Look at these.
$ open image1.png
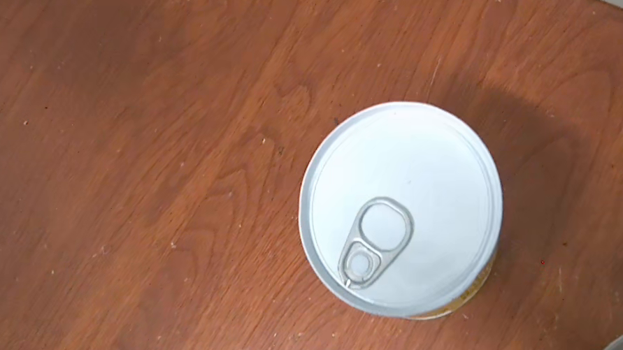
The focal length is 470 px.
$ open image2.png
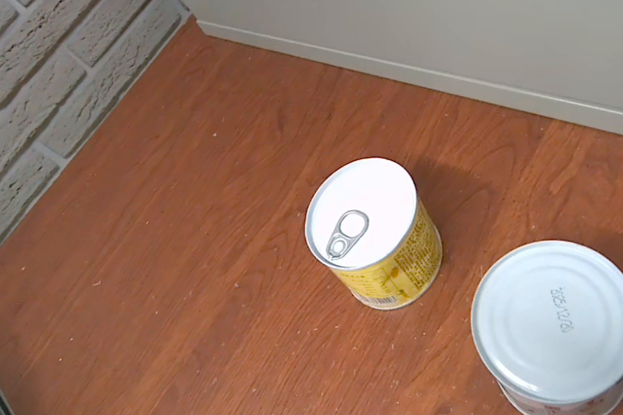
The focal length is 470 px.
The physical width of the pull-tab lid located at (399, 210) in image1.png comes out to 0.07 meters.
